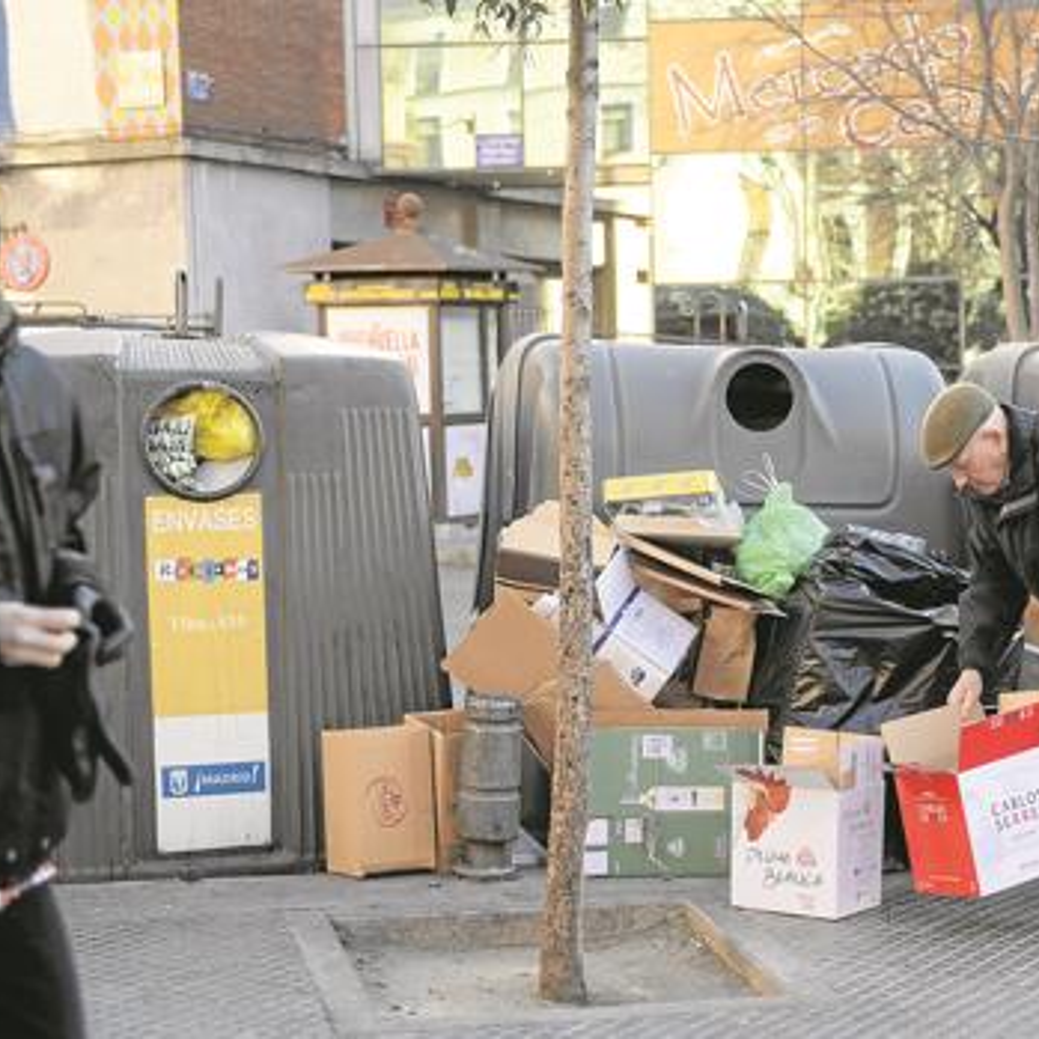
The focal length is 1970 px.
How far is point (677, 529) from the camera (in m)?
5.836
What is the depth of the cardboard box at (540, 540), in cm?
598.4
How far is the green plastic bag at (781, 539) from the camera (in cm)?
591.8
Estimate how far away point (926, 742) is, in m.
5.240
